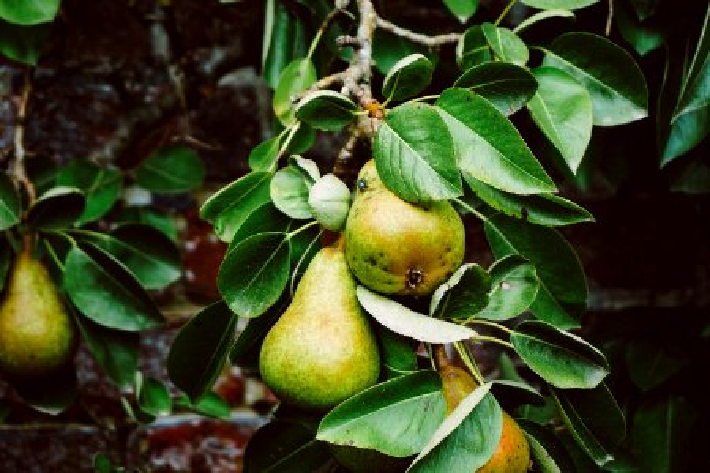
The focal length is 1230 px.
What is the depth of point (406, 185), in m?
0.66
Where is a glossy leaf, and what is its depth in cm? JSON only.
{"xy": [388, 415], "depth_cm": 65.4}
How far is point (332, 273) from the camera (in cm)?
69.1
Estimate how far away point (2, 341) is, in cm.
87.6
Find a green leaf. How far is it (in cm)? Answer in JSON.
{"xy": [532, 205], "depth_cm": 71.7}
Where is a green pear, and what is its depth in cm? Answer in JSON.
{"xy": [321, 339], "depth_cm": 66.5}
